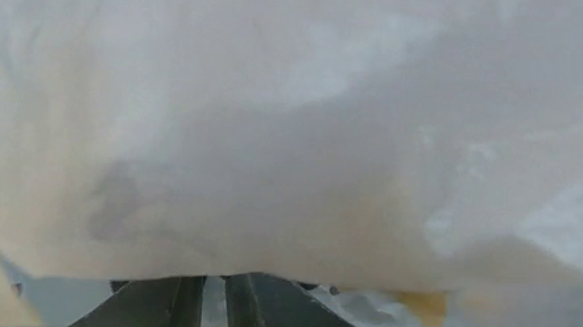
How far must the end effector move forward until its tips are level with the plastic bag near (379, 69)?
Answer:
About 0.044 m
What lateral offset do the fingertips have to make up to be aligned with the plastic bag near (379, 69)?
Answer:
Right by 0.047 m
